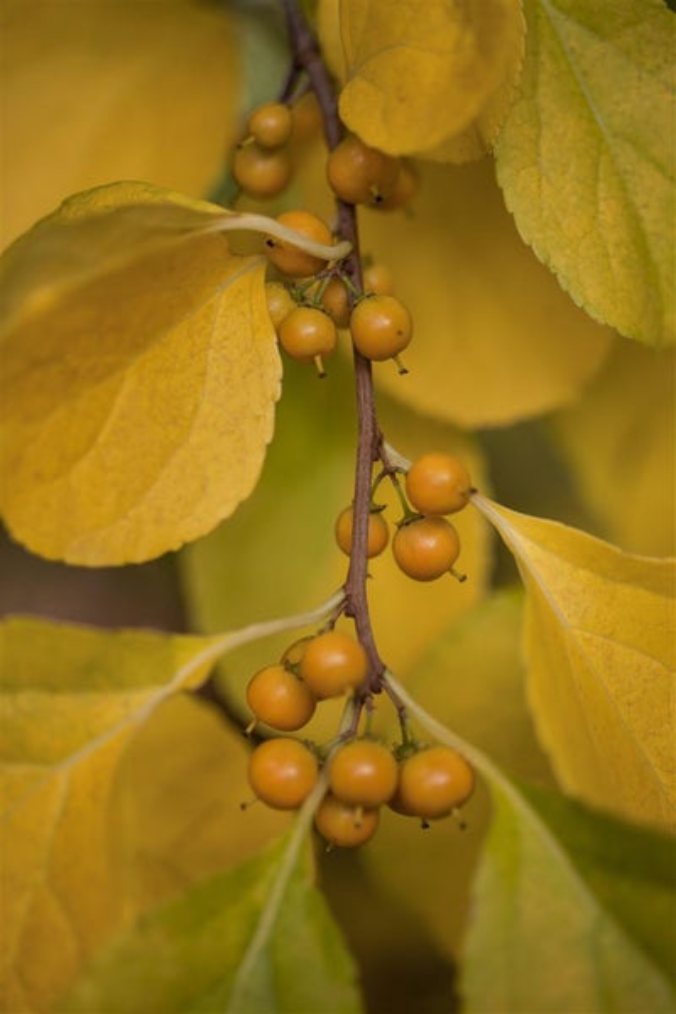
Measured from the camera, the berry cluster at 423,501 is 18.4 centimeters away.
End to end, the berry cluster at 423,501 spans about 7.2 centimeters.
